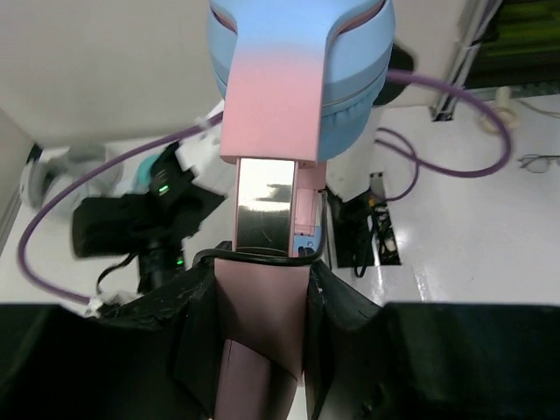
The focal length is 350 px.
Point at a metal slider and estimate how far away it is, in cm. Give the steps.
Position in the image: (265, 181)
Opposite edges: (262, 254), (267, 160)
Apparent size = √((267 − 262)² + (254 − 160)²) = 94 px
Actual size ≈ 2.7 cm
Depth = focal length × actual size / apparent size = 350 × 2.7 / 94 = 10.1 cm
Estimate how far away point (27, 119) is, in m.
0.837
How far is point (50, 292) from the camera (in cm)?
68.1
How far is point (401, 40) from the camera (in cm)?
67.7
